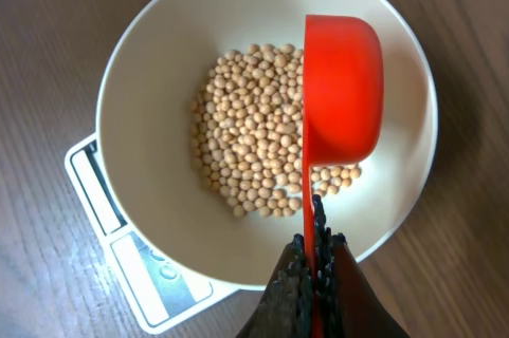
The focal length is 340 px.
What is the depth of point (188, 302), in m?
0.24
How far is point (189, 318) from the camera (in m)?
0.25
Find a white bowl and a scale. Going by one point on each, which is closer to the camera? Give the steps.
White bowl: at (239, 4), depth: about 19.4 cm
Scale: at (168, 294), depth: about 24.2 cm
Comparison: 19.4 < 24.2
Closer: white bowl
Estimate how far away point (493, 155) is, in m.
0.26
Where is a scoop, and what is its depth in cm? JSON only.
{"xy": [343, 51], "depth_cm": 11.1}
